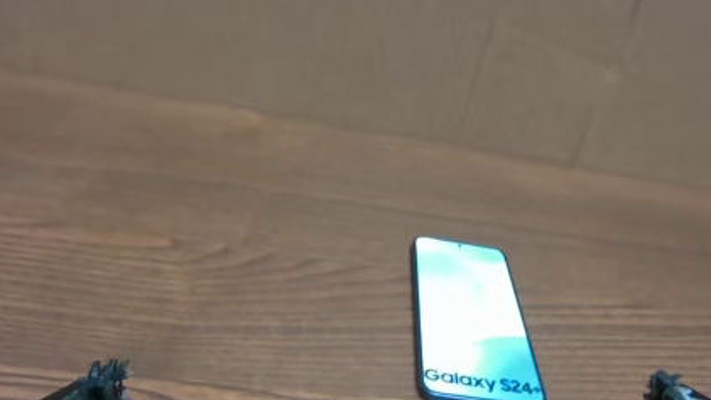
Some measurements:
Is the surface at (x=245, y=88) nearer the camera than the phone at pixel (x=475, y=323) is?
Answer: No
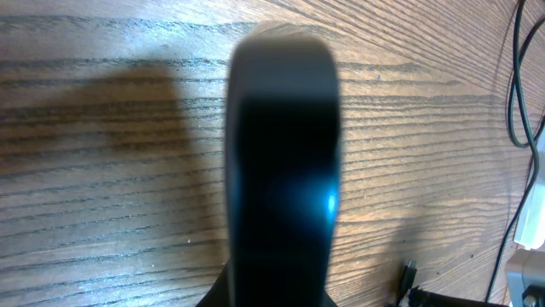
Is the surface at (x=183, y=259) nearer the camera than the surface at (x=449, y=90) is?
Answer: Yes
